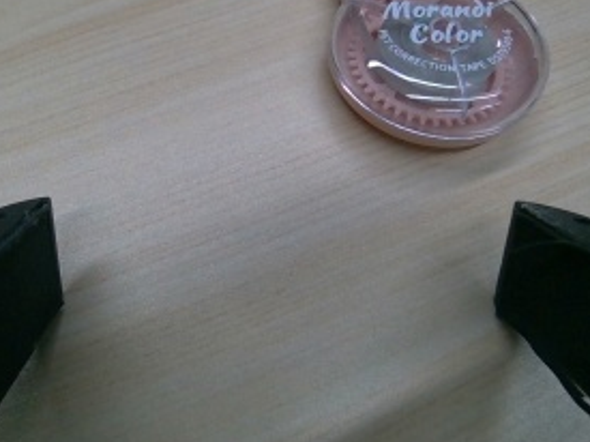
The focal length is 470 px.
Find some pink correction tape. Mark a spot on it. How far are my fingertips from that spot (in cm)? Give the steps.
Where the fingertips would meet: at (275, 226), depth ≈ 11.4 cm
Pink correction tape: at (438, 65), depth ≈ 10.8 cm
Ahead = object depth − fingertip depth = 10.8 − 11.4 = -0.6 cm
Right of the fingertips ≈ 3.8 cm
Down from the fingertips ≈ -3.8 cm
Straight-line distance = √(ahead² + right² + down²) = √((-0.6)² + 3.8² + (-3.8)²) = 5.4 cm
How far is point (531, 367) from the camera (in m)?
0.093
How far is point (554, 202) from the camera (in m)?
0.108
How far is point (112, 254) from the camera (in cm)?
10.4
